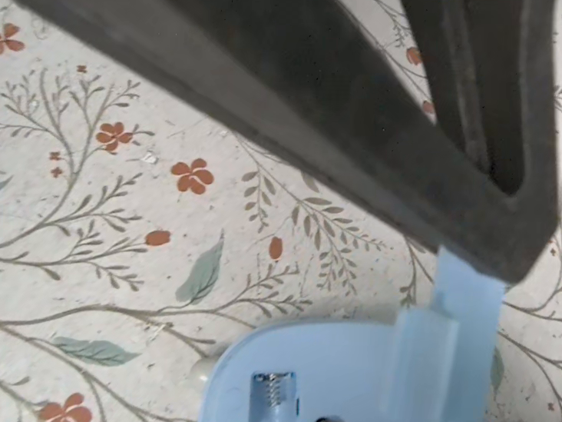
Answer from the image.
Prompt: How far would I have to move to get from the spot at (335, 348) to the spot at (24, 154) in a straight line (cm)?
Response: 14.5 centimeters

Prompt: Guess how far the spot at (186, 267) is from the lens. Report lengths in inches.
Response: 9.6 inches

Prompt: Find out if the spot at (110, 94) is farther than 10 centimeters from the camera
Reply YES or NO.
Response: YES

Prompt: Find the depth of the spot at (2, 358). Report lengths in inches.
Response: 8.9 inches

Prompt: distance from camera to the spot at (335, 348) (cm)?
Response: 20.7 centimeters

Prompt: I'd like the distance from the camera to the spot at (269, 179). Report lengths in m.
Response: 0.260 meters

